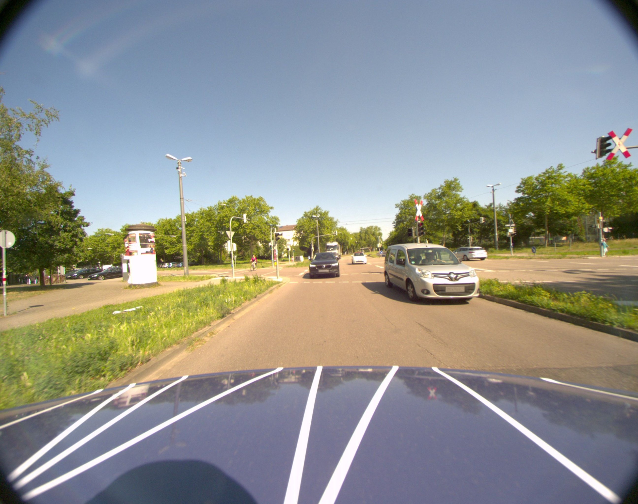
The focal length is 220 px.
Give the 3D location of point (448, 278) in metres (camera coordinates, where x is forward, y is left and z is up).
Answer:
(6.84, -3.91, -0.73)

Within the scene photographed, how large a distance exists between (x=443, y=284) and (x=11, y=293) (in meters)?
27.2

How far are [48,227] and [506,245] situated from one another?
64194 millimetres

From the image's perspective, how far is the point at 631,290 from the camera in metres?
7.19

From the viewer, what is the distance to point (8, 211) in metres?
13.7

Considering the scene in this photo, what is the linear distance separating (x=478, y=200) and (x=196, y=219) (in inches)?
2792

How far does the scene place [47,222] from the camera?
15656 mm

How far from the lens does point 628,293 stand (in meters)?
6.78

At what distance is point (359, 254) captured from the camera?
1108 inches

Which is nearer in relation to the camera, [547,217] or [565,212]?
[547,217]

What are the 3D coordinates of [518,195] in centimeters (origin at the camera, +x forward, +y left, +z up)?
(4052, -3590, 1073)

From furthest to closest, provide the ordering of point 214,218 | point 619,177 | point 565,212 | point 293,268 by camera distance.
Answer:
point 214,218 → point 565,212 → point 619,177 → point 293,268

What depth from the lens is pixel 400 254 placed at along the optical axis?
360 inches

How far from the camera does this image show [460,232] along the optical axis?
49640mm

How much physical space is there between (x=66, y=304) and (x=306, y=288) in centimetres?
1118

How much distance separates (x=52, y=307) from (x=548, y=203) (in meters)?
54.0

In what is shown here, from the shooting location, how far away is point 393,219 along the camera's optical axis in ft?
179

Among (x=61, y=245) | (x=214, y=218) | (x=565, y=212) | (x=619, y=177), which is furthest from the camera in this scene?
(x=214, y=218)

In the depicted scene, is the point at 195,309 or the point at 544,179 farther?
the point at 544,179

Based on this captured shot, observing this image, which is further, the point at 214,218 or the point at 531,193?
the point at 214,218

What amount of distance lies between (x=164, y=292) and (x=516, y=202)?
5099cm

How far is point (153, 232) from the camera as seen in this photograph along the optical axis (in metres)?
15.5

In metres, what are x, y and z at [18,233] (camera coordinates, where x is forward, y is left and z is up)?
(14.23, 19.19, 1.36)
